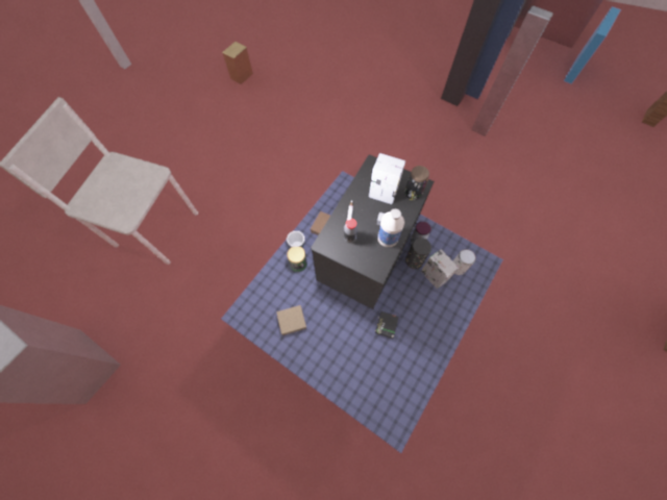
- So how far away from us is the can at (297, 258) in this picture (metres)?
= 1.39
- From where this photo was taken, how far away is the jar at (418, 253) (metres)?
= 1.36
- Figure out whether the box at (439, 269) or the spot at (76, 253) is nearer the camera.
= box at (439, 269)
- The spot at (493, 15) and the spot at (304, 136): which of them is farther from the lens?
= spot at (304, 136)
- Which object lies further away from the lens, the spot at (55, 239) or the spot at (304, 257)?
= spot at (55, 239)
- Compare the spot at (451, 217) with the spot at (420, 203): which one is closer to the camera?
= spot at (420, 203)
